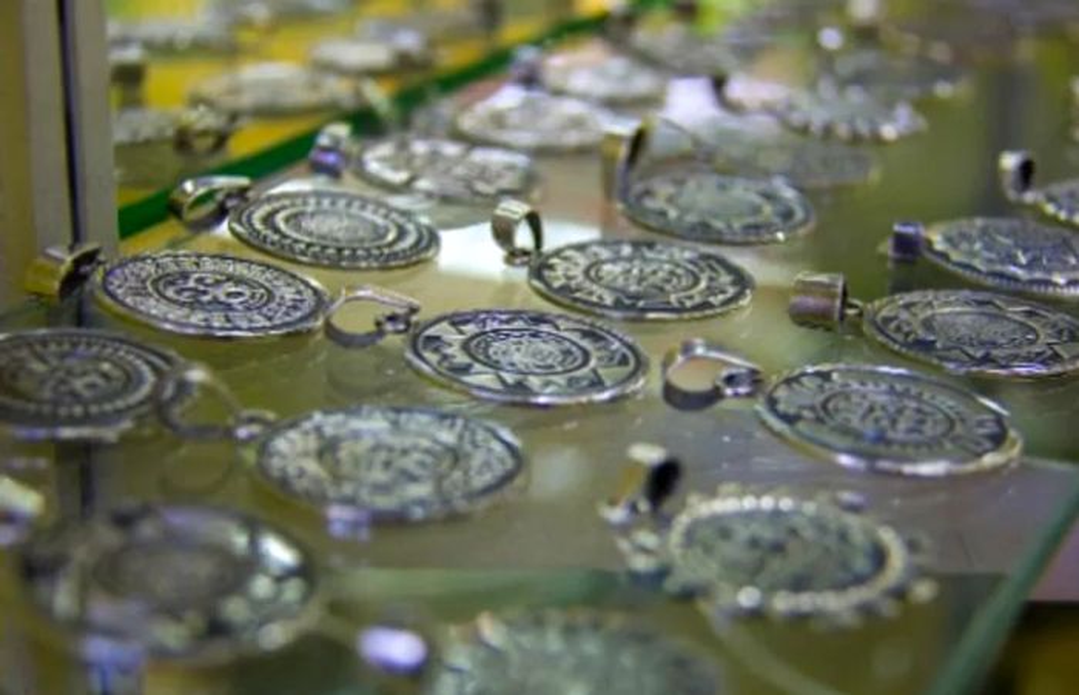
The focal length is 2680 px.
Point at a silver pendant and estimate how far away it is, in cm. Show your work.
Pixel: (776, 558)
Edges: (618, 537), (933, 583)
Apparent size = √((933 - 618)² + (583 - 537)²) = 318 px
Real size ≈ 3.1 cm
Distance = focal length × real size / apparent size = 2680 × 3.1 / 318 = 26.1 cm
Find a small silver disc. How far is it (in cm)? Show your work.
Pixel: (389, 461)
Edges: (259, 458), (521, 467)
Apparent size = √((521 - 259)² + (467 - 458)²) = 262 px
Real size ≈ 2.7 cm
Distance = focal length × real size / apparent size = 2680 × 2.7 / 262 = 27.6 cm
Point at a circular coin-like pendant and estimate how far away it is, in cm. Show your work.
Pixel: (174, 583)
Edges: (23, 570), (313, 592)
Apparent size = √((313 - 23)² + (592 - 570)²) = 291 px
Real size ≈ 2.7 cm
Distance = focal length × real size / apparent size = 2680 × 2.7 / 291 = 24.9 cm
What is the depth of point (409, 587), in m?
0.253
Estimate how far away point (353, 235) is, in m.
0.346
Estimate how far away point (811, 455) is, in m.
0.286
